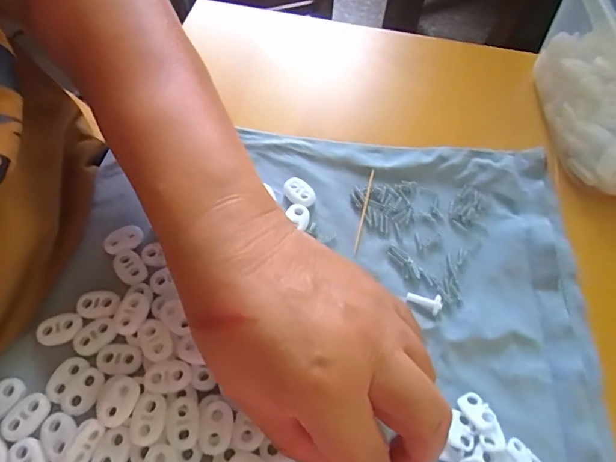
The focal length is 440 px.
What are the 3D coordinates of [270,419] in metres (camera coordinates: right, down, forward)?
(-0.015, 0.075, 0.176)

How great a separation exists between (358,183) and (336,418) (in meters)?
0.167

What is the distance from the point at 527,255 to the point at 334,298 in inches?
5.86

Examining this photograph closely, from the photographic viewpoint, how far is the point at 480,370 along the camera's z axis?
9.09 inches

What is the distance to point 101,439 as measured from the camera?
0.671 feet

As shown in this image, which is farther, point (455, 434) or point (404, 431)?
point (455, 434)

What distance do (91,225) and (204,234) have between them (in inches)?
5.10

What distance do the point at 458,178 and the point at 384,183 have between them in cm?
5.0

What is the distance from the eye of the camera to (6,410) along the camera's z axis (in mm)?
211

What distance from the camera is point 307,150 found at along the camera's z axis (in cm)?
29.9

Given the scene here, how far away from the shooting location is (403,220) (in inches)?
10.75

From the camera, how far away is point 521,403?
0.224 metres

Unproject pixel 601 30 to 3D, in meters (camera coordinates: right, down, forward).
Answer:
(0.211, -0.143, 0.318)

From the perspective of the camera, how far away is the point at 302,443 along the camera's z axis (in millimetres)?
175

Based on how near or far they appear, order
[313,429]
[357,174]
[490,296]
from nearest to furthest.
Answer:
[313,429], [490,296], [357,174]

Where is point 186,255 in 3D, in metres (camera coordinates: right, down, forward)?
(-0.048, 0.010, 0.174)

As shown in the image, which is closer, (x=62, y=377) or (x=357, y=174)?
(x=62, y=377)

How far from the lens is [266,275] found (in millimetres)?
171

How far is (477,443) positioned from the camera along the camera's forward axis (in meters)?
0.210

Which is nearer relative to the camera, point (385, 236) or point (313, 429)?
point (313, 429)

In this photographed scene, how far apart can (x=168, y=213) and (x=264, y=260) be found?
0.044m

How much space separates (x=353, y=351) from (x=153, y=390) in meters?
0.108

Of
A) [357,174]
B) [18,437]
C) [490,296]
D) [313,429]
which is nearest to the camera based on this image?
[313,429]
